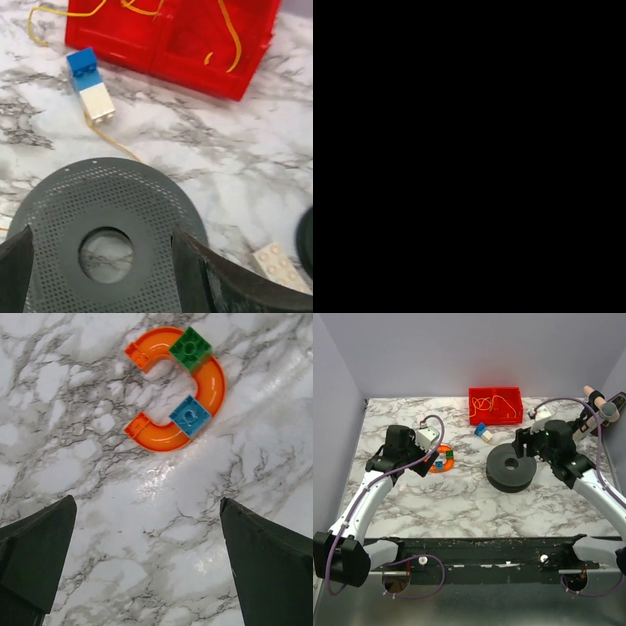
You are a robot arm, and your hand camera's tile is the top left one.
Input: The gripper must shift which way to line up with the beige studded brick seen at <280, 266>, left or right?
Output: Right.
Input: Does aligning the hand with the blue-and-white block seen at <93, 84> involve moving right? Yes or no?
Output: No.
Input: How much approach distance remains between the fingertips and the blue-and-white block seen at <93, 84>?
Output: 27.4cm.
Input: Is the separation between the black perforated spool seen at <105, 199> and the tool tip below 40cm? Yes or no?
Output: Yes.
